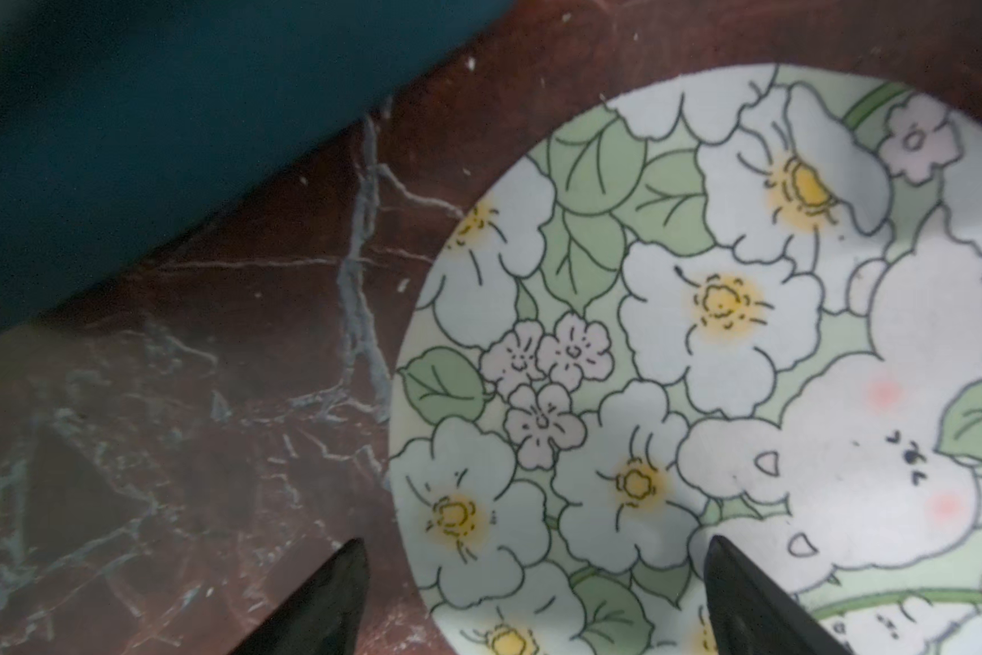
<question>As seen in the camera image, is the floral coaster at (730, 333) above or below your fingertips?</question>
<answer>above</answer>
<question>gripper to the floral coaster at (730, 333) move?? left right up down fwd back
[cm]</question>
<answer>4.7 cm to the right, then 4.7 cm up, then 2.0 cm forward</answer>
